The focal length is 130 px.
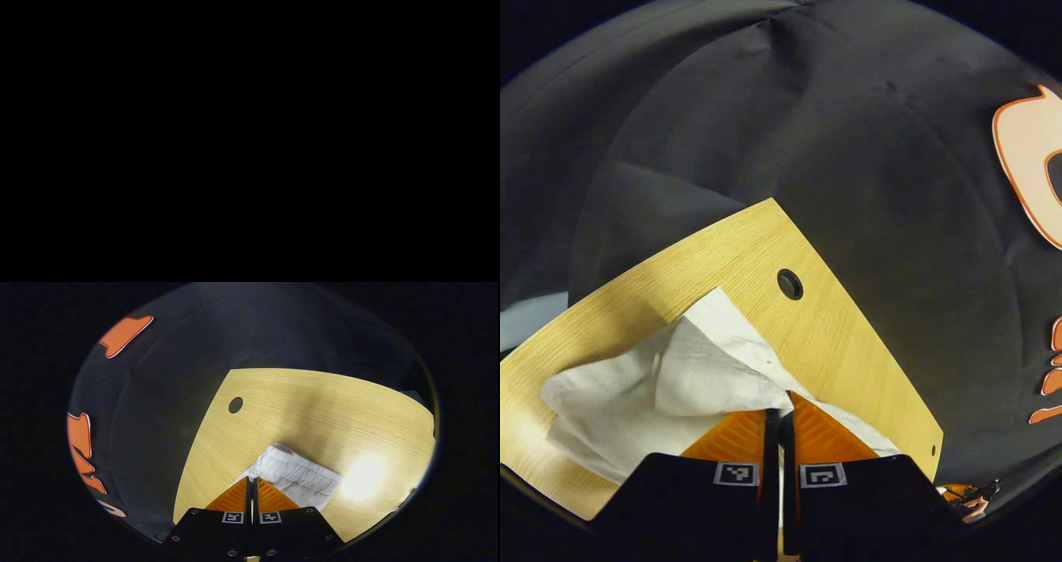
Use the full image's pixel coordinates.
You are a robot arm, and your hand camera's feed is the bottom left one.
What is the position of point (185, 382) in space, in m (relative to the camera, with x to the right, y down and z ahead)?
(-0.207, -0.156, 0.346)

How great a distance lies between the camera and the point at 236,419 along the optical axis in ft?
1.10

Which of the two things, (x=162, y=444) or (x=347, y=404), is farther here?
(x=162, y=444)

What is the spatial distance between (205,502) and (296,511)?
35.5cm

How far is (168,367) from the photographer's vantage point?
0.899 feet

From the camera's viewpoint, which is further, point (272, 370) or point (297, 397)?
point (272, 370)

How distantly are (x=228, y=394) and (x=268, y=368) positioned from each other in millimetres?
162

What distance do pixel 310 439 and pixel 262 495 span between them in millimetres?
157

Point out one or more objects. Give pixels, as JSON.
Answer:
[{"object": "elastic waist", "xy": [296, 471]}]

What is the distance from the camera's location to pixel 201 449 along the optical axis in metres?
0.39

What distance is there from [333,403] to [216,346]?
16.43 inches

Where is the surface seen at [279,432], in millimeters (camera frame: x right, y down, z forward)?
(61, 16, 253)

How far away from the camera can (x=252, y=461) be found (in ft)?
0.86

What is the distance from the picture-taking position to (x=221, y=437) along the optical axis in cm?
34.7

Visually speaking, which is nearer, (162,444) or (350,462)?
(350,462)

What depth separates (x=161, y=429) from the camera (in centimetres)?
34.0

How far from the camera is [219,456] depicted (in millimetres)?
327

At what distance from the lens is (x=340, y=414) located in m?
0.19
